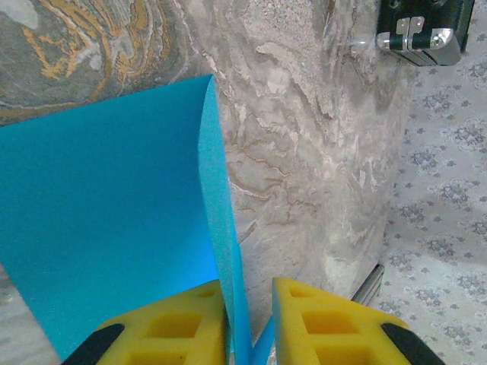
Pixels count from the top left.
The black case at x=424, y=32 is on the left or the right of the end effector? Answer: right
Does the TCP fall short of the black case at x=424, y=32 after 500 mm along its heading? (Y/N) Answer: N.
